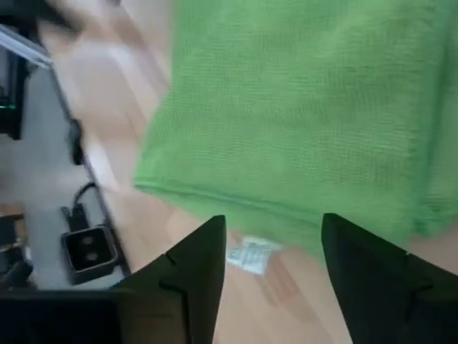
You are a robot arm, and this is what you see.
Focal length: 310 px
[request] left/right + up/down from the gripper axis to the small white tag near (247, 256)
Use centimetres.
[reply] It's 0.8 centimetres left and 5.5 centimetres down.
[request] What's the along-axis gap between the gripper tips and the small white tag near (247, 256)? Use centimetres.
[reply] About 6.0 centimetres.
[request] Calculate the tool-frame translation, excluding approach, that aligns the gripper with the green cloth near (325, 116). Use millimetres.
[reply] The gripper should go 27 millimetres right and 31 millimetres up.
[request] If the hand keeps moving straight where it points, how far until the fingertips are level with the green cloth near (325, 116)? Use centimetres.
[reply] 4.5 centimetres in the pointing direction.
